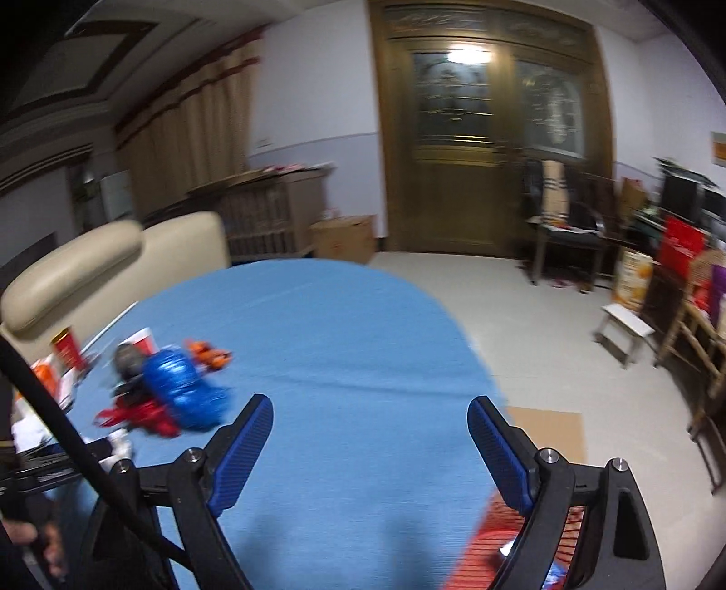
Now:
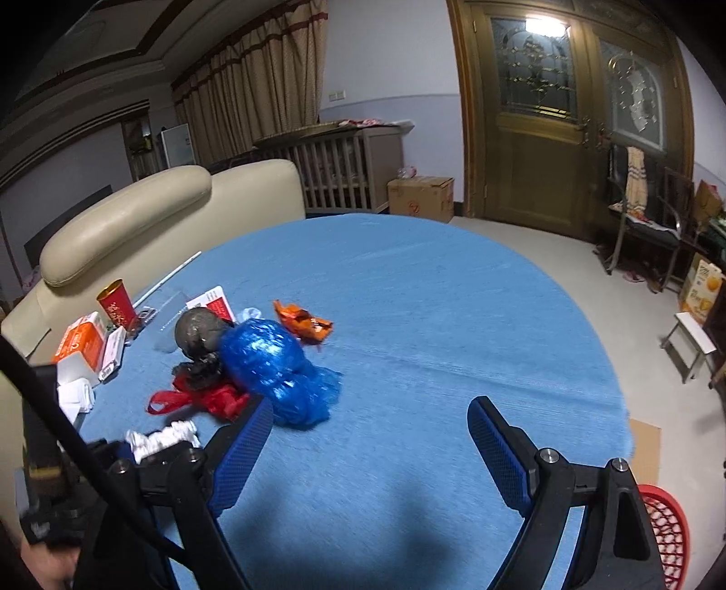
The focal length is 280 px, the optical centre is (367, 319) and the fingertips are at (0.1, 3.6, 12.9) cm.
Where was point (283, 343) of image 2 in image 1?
[184, 364]
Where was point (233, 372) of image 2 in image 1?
[151, 388]
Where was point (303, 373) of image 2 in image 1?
[198, 387]
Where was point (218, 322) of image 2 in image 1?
[140, 352]
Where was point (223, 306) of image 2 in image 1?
[151, 344]
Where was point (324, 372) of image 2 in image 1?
[218, 388]
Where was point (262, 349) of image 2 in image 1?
[168, 369]
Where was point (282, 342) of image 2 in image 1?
[183, 363]
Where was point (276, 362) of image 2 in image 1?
[177, 379]
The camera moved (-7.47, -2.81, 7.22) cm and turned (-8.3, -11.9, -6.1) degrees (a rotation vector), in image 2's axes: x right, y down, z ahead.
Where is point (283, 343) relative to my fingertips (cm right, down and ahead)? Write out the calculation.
Same point in image 1: (184, 364)
Lens distortion: too large to triangulate
Depth by eye ≈ 21.3 cm
Right of the camera ≈ -6.6 cm
Down from the camera ≈ 1.9 cm
Offset = (right, down, depth) - fingertips = (-6.6, 1.9, 21.3) - (0.1, 3.6, 12.9) = (-6.7, -1.7, 8.4) cm
Between the fingers? no
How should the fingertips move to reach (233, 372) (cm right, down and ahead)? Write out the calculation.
Same point in image 1: (151, 388)
Lens distortion: too large to triangulate
Depth by eye ≈ 20.5 cm
Right of the camera ≈ -10.8 cm
Down from the camera ≈ 4.3 cm
Offset = (right, down, depth) - fingertips = (-10.8, 4.3, 20.5) - (0.1, 3.6, 12.9) = (-10.9, 0.7, 7.6) cm
Between the fingers? no
